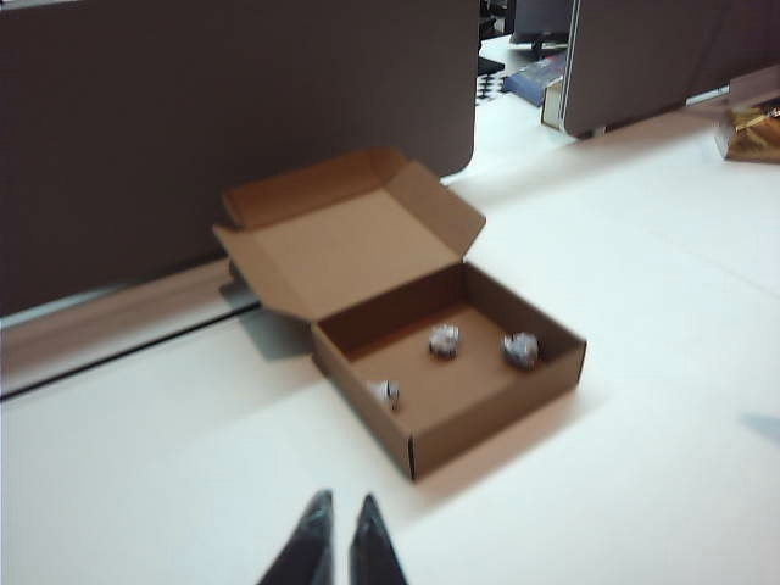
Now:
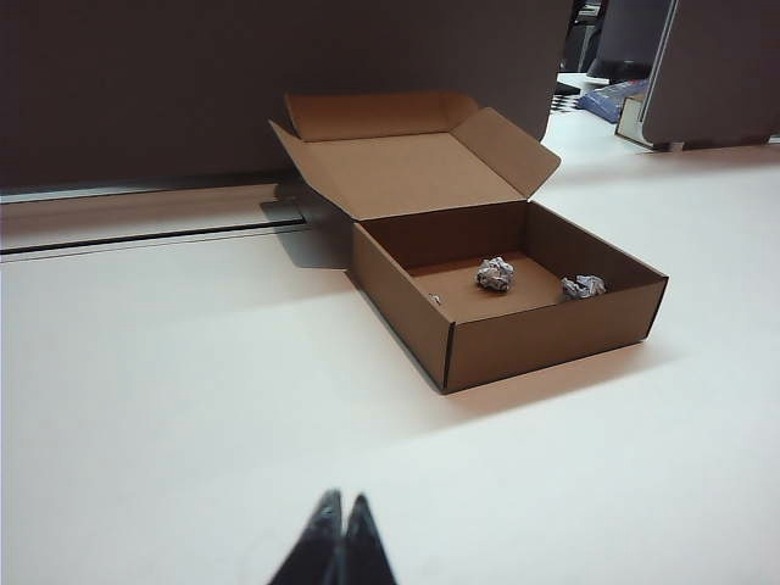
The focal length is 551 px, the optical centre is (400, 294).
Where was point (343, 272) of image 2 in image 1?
[309, 358]
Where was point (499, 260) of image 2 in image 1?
[445, 327]
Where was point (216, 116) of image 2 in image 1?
[161, 215]
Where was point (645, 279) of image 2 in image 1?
[569, 344]
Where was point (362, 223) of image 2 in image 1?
[319, 323]
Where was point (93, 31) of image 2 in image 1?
[27, 173]
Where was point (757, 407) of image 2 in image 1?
[670, 442]
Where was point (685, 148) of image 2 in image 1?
[608, 130]
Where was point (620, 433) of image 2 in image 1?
[561, 494]
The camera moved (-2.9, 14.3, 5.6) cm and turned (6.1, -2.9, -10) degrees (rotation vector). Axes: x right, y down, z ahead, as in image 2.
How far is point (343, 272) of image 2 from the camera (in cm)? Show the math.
Match in image 1: (309, 358)
Lens distortion: small
Without the rotation = (309, 358) rotated by (-6.1, 2.9, 10) degrees = (321, 403)
Shift in y = 403 - 272 = 131 px
Pixels from centre = 403 - 294 = 109 px
Depth = (focal length × move down - pixels from centre × move ahead) / shift = (551 × 14.3 - 109 × 5.6) / 131 = (7879.3 - 610.4) / 131 = 7268.9 / 131 = 55.5 cm
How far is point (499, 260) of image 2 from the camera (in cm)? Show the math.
Match in image 1: (445, 327)
Lens distortion: small
Without the rotation = (445, 327) rotated by (-6.1, 2.9, 10) degrees = (462, 396)
Shift in y = 396 - 260 = 136 px
Pixels from centre = 396 - 294 = 102 px
Depth = (focal length × move down - pixels from centre × move ahead) / shift = (551 × 14.3 - 102 × 5.6) / 136 = (7879.3 - 571.2) / 136 = 7308.1 / 136 = 53.7 cm
